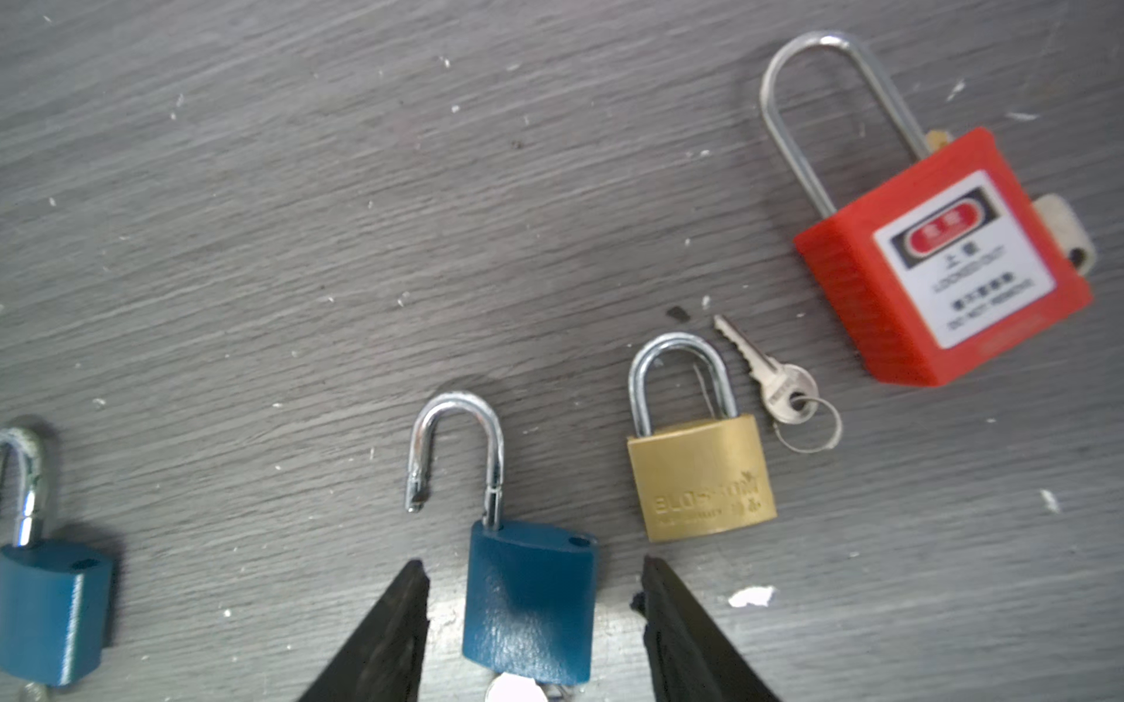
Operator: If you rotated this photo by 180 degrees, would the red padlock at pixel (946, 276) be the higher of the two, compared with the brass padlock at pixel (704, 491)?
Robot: no
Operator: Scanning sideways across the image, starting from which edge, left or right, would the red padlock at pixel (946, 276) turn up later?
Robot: left
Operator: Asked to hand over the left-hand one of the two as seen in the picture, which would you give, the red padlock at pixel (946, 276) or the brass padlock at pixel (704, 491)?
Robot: the brass padlock
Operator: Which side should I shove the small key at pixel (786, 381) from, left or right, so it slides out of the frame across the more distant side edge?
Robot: right
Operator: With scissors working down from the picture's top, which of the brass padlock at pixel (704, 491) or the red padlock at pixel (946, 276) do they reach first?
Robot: the red padlock
